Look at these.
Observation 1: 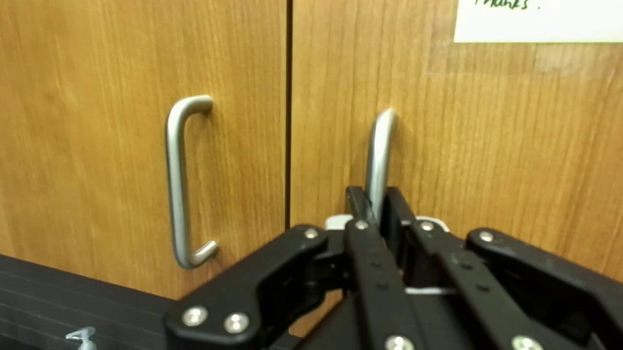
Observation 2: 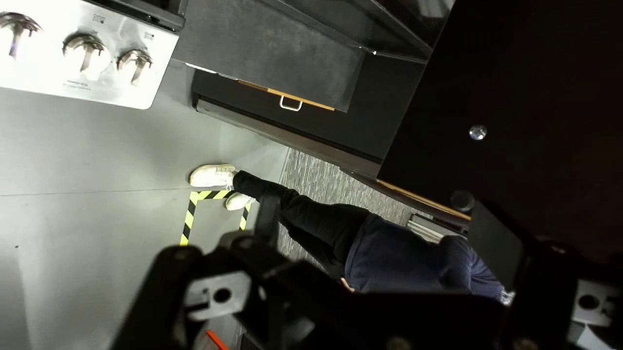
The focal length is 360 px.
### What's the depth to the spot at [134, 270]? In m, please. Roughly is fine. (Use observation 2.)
Close to 1.91 meters.

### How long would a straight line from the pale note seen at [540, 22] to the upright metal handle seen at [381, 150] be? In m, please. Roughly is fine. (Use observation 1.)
About 0.08 meters apart.

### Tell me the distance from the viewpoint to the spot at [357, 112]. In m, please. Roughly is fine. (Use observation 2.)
Close to 1.21 meters.

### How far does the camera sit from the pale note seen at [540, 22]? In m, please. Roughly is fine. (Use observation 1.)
Estimated at 0.14 meters.

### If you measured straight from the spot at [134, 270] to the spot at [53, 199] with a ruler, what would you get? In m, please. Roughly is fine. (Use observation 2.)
About 0.62 meters.

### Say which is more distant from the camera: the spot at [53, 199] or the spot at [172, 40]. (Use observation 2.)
The spot at [53, 199], it's more distant.

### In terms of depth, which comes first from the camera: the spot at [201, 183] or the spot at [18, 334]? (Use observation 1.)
Closer: the spot at [201, 183]

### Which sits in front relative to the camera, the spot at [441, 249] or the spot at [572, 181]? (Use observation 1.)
Closer: the spot at [441, 249]

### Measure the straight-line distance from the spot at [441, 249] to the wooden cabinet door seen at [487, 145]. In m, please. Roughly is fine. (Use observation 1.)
I'd say 0.07 meters.

